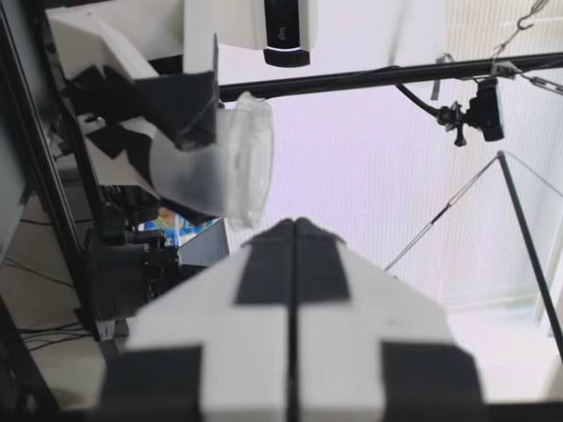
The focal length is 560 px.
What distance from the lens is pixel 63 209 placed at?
0.63 metres

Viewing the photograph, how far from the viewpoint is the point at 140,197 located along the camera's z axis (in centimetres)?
82.0

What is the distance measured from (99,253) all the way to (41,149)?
6.94 inches

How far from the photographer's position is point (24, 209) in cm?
57.2

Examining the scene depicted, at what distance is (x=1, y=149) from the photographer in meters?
0.52

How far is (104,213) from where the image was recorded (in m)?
0.80

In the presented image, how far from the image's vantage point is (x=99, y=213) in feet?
2.68

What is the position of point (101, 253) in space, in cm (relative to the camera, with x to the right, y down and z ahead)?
(-25.1, 5.8, 71.4)

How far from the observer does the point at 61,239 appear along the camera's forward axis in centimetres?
65.2

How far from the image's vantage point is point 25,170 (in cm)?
58.3

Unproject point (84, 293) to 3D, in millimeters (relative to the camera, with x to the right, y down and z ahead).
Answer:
(-268, 107, 703)

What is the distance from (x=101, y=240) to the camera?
0.75 m

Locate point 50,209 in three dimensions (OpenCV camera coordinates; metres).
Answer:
(-0.277, 0.002, 0.624)
